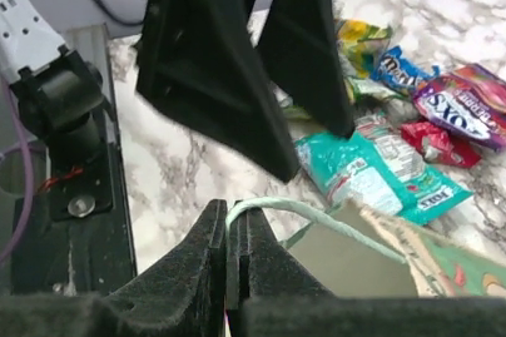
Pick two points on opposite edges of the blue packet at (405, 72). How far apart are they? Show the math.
Real size ~ 7.0 cm
Edge pixels: (377, 57), (422, 82)
Size in the image = sqrt((422 - 377)**2 + (82 - 57)**2) = 51 px
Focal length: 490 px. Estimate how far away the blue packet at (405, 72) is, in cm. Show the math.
Distance from the camera = focal length * real size / size in the image = 490 * 7.0 / 51 = 67.3 cm
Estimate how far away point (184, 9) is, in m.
0.21
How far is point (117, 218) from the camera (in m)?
0.55
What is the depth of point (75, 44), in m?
0.79
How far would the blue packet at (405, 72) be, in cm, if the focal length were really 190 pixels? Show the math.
Distance from the camera = focal length * real size / size in the image = 190 * 7.0 / 51 = 26.1 cm
